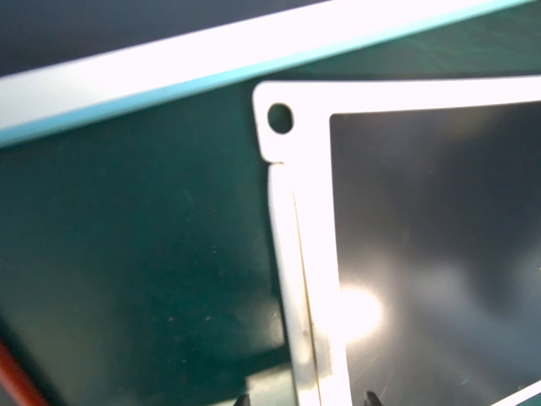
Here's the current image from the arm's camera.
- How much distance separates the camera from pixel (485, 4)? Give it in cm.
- Approximately 9.2 centimetres
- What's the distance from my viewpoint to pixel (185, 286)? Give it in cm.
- Approximately 8.7 centimetres
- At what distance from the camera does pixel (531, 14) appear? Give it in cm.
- Approximately 9.7 centimetres
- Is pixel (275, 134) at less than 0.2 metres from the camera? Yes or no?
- Yes
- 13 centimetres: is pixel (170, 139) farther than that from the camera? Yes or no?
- No
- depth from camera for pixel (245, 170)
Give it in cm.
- Approximately 8.7 centimetres
